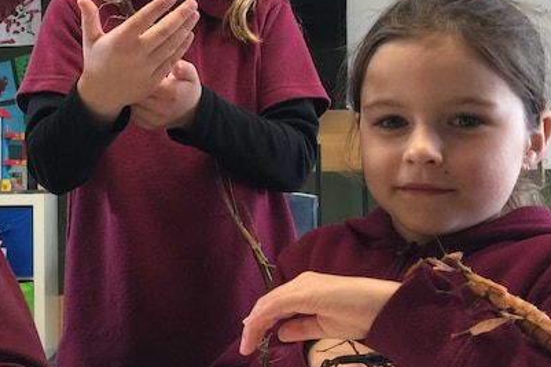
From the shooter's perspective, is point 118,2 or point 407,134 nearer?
point 407,134

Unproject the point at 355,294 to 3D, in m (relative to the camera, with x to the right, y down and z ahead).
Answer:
(0.06, 0.08, 0.64)

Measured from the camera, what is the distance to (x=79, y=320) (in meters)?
1.01

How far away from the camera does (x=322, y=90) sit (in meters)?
1.05

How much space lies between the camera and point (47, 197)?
3.32m

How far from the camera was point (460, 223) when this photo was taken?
0.84 metres

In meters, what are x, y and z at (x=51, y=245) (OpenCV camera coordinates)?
(-0.96, 0.27, 3.58)

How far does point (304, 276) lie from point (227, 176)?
347 millimetres

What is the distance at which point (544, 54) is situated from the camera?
36.5 inches

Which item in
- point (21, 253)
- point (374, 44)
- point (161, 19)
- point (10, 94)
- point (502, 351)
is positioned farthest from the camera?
point (10, 94)

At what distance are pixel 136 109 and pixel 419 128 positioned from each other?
0.92 ft

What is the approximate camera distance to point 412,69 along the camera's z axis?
2.73 feet

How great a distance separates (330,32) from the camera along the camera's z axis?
12.7 feet

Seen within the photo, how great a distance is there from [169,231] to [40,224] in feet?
7.70

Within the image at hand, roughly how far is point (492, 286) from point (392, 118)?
27 centimetres

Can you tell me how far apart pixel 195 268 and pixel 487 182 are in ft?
1.15

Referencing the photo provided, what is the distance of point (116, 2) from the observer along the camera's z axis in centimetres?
96

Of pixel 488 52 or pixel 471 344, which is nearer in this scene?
pixel 471 344

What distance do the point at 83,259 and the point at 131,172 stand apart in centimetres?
13

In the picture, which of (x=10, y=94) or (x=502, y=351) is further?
(x=10, y=94)

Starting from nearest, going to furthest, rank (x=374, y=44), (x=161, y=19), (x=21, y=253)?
(x=161, y=19)
(x=374, y=44)
(x=21, y=253)

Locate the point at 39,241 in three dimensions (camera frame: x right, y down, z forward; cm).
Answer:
(-91, 22, 321)

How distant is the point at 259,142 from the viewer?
0.92 meters
